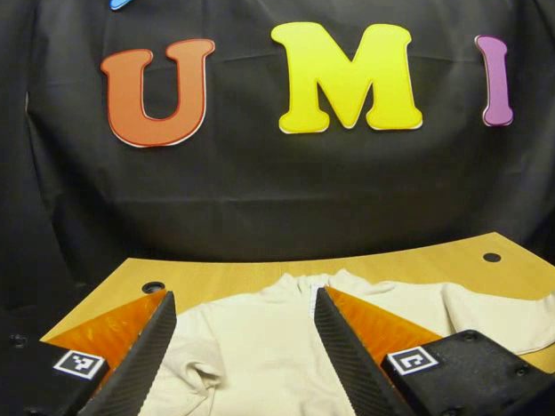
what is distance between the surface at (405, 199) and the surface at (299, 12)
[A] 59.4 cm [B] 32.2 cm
A
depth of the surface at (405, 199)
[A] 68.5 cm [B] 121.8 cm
A
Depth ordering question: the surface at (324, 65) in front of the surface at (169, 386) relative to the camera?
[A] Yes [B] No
B
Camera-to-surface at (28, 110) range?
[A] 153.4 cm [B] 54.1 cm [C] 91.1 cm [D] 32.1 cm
B
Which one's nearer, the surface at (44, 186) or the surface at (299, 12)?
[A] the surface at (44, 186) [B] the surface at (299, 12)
B
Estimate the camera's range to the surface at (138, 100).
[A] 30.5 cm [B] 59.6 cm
B
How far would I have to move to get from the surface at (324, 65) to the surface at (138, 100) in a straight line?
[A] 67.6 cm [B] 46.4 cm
B
